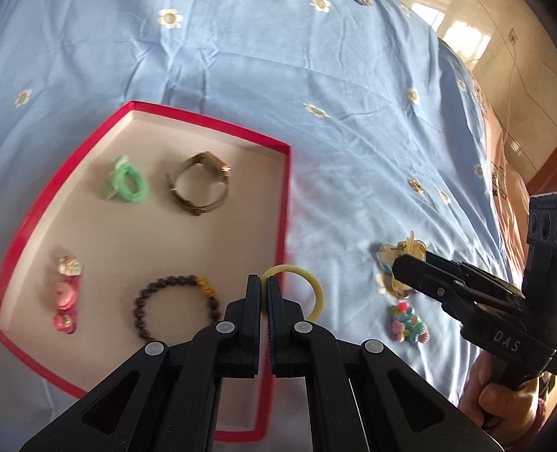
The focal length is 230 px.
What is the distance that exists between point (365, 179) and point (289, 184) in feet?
0.45

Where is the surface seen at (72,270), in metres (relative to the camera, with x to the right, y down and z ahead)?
(-0.150, 0.034, 0.115)

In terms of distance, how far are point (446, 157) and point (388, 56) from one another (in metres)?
0.32

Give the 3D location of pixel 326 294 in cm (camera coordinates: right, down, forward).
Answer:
(4.2, 5.9, 19.1)

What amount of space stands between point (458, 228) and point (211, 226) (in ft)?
1.45

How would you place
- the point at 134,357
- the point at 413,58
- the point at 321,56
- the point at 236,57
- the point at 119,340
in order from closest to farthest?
the point at 134,357 < the point at 119,340 < the point at 236,57 < the point at 321,56 < the point at 413,58

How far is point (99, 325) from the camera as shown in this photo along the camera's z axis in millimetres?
111

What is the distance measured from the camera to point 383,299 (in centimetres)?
20.8

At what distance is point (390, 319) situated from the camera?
0.20 metres

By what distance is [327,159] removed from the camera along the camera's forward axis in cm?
29.0

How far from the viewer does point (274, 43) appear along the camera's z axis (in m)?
0.35

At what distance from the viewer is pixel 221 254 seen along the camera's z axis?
18.1cm

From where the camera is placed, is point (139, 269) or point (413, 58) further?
point (413, 58)

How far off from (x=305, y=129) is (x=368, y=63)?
1.015 feet

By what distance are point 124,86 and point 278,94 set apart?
0.27 metres

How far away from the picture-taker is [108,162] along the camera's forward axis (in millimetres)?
182

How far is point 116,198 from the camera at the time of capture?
167 millimetres

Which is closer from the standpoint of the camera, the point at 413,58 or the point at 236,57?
the point at 236,57

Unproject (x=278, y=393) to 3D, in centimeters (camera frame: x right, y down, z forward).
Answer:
(0.2, 12.0, 13.2)

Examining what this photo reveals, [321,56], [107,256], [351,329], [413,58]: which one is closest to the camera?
[107,256]

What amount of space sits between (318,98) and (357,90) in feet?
0.38

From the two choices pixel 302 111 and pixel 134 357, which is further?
pixel 302 111

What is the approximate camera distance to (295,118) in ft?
1.08
